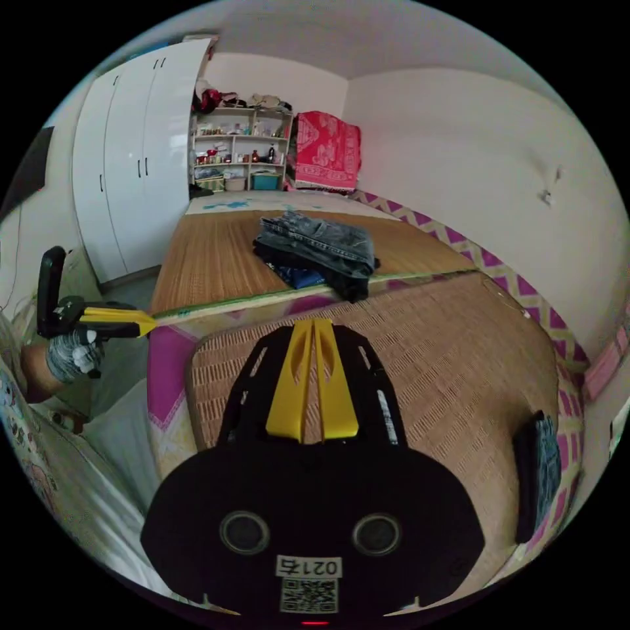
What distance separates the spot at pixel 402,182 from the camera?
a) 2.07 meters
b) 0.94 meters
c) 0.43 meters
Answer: a
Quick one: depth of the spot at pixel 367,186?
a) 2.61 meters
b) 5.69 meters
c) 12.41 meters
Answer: a
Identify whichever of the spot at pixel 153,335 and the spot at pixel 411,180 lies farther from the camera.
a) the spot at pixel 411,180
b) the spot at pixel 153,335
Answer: a
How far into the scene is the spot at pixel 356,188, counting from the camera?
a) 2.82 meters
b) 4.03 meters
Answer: a
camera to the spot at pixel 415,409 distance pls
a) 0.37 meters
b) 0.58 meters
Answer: a
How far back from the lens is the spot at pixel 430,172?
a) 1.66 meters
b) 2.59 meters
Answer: a
